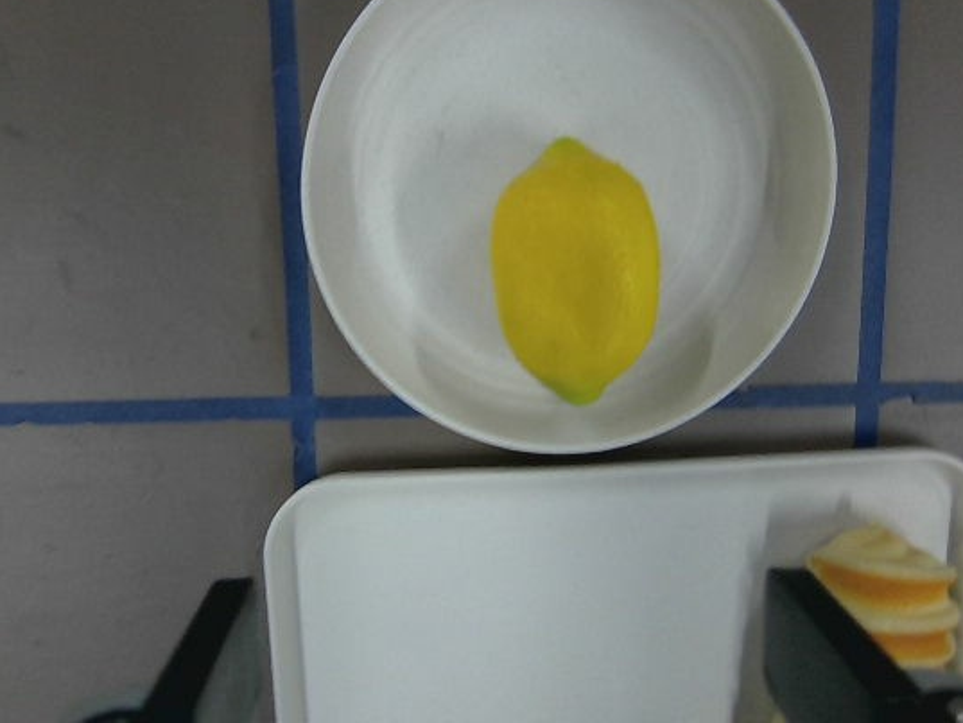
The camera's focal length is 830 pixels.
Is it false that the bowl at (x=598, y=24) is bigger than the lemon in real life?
No

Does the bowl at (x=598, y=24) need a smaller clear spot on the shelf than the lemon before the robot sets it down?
No

